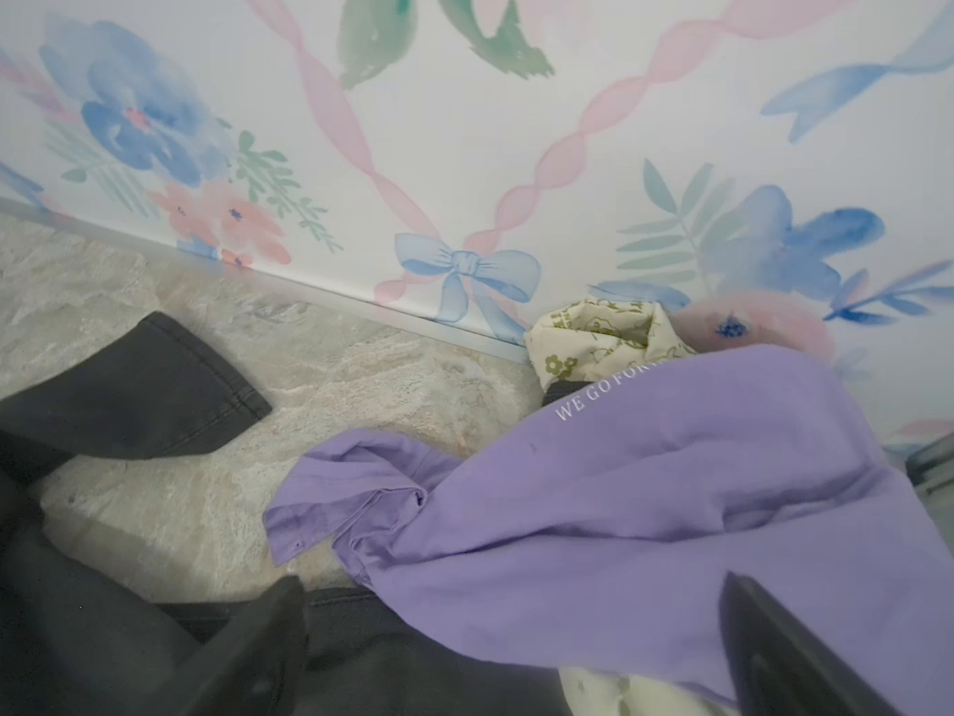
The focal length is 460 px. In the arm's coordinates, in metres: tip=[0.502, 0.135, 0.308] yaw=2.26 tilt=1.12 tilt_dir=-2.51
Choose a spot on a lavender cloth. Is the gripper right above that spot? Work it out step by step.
Lavender cloth: pixel (557, 551)
Spot straight below the gripper: (457, 678)
Offset right in the picture: about 0.052 m
Offset up in the picture: about 0.055 m
Picture right, in the arm's axes = (cos(yaw), sin(yaw)) = (cos(2.26), sin(2.26)) = (-0.636, 0.772)
Picture up, in the arm's axes = (-sin(yaw), cos(yaw)) = (-0.772, -0.636)
Move = offset right * picture right + offset up * picture up = 0.052 * (-0.636, 0.772) + 0.055 * (-0.772, -0.636) = (-0.076, 0.005) m
Target = tip + move = (0.502, 0.135) + (-0.076, 0.005) = (0.426, 0.140) m
Distance to move = sqrt((-0.076)^2 + 0.005^2) = 0.076 m
Lined up (within 0.02 m)? 0.076 >= 0.02, so no
